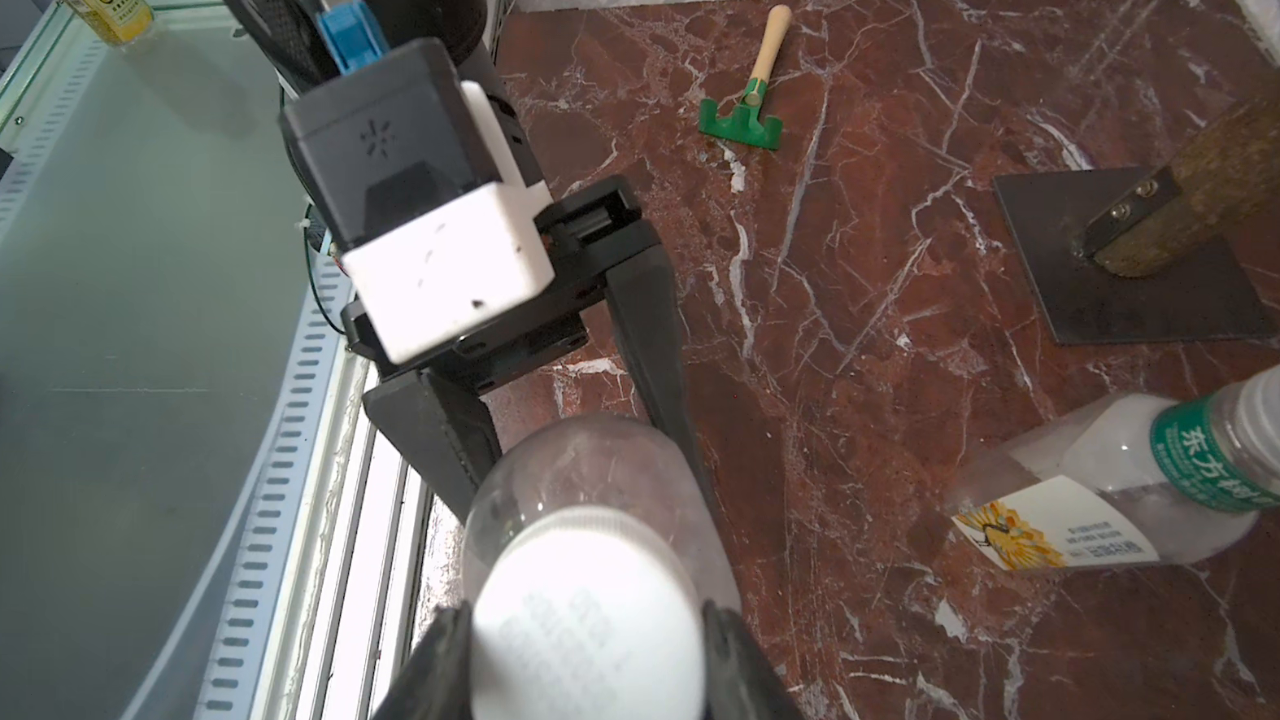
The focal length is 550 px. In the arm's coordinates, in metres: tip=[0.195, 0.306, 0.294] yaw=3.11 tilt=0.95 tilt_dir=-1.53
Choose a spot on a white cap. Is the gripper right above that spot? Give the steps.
White cap: pixel (586, 627)
Spot straight below the gripper: (585, 631)
Offset right in the picture ≈ 0.001 m
Offset up in the picture ≈ 0.000 m
Picture right, in the arm's axes = (cos(yaw), sin(yaw)) = (cos(3.11), sin(3.11)) = (-1.000, 0.032)
Picture up, in the arm's axes = (-sin(yaw), cos(yaw)) = (-0.032, -1.000)
Move = offset right × picture right + offset up × picture up = 0.001 × (-1.000, 0.032) + 0.000 × (-0.032, -1.000) = (-0.001, 0.000) m
Goal = tip + move = (0.195, 0.306) + (-0.001, 0.000) = (0.194, 0.306) m
Distance to move = √((-0.001)² + 0.000²) = 0.001 m
Lined up (within 0.02 m)? 0.001 < 0.02, so yes
